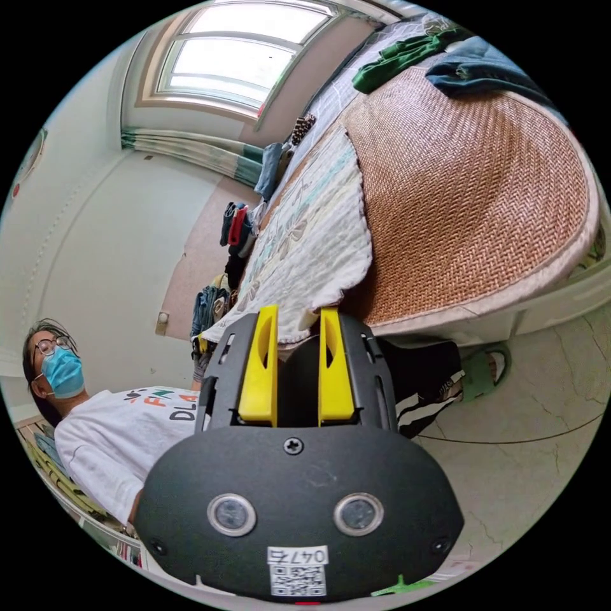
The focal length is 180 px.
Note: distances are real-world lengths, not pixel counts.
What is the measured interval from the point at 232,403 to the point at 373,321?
0.409 ft

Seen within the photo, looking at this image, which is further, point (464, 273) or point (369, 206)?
point (369, 206)

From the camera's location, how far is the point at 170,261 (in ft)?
4.564

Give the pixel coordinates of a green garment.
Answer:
[401,54]

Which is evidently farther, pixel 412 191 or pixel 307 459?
pixel 412 191

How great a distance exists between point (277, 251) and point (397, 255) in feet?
1.199

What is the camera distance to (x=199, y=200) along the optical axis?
1602 millimetres

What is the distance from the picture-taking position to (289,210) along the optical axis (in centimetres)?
48.2

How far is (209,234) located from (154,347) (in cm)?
123.9

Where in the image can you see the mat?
(471, 191)

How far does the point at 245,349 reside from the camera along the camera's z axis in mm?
83

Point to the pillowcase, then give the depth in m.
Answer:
(305, 242), 0.292 m

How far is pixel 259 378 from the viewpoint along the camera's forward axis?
7.2 centimetres

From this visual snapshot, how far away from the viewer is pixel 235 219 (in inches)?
35.65

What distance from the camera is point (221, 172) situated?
1712 mm

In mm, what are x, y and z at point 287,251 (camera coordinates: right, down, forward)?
(-43, -129, 368)

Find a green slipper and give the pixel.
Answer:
(483, 375)

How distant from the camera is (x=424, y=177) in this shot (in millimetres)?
114

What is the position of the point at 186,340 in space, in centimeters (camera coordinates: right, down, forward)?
(-111.3, 26.6, 140.4)

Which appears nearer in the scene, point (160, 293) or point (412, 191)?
point (412, 191)

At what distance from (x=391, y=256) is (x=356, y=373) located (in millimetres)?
115
